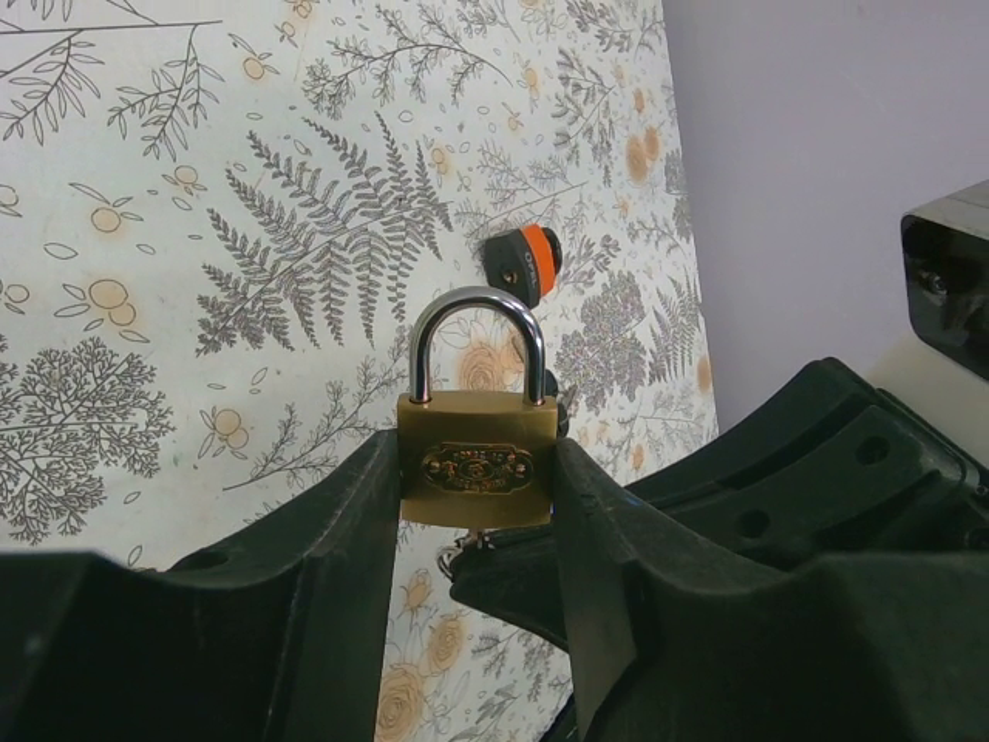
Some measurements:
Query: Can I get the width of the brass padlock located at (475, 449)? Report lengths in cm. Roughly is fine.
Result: 4 cm.
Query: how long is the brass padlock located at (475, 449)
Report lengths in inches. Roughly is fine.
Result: 2 in.
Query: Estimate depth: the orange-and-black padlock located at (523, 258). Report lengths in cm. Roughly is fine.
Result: 34 cm.
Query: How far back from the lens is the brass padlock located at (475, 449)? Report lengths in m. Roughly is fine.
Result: 0.14 m.
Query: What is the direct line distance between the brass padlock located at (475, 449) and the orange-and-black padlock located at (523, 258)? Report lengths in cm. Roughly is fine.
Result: 22 cm.
